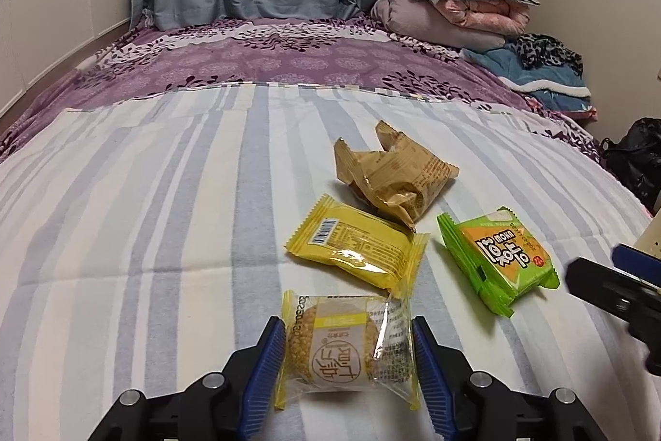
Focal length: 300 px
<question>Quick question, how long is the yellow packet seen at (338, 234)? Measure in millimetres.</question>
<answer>74 millimetres</answer>
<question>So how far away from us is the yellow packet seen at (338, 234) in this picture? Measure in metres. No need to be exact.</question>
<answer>0.17 metres</answer>
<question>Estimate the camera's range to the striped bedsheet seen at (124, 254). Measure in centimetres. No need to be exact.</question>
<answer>15 centimetres</answer>
